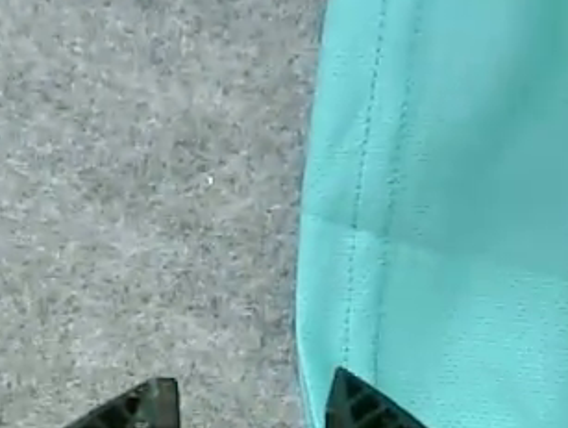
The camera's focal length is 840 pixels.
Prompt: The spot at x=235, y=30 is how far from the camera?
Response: 176 mm

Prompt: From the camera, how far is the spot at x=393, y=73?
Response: 174 mm

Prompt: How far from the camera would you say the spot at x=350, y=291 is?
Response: 182 mm

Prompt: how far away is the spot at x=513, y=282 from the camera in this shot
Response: 186 mm

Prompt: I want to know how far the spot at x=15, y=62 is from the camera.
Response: 176 mm

